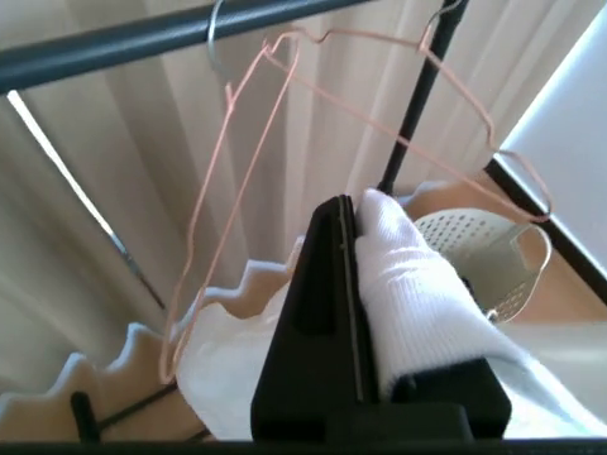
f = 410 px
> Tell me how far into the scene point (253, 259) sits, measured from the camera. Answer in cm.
Its depth is about 136.3 cm.
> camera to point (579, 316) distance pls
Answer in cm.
Maybe 145.0 cm.
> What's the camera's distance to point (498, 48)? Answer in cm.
That's 104.6 cm.
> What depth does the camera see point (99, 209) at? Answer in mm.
758 mm or so.
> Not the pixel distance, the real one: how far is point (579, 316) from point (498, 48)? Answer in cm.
Approximately 101.7 cm.
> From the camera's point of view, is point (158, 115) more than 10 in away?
Yes
